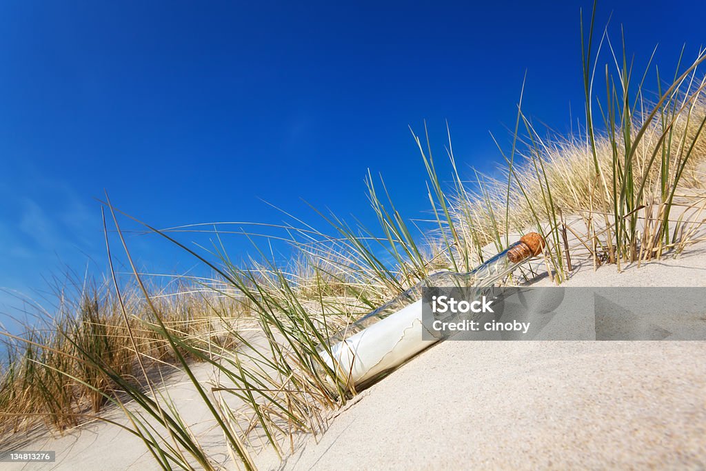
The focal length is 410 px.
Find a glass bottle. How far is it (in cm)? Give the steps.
Location: (406, 321)
Endpoints: (323, 374), (541, 236)
Span in pixels = sqrt((541 - 323)^2 + (374 - 236)^2) = 258 px
Physical span: about 29.0 cm
Distance from the camera = focal length * physical span / span in pixels = 410 * 29.0 / 258 = 46.1 cm
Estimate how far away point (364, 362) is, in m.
0.45
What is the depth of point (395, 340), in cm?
45.4
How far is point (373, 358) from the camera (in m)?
0.45
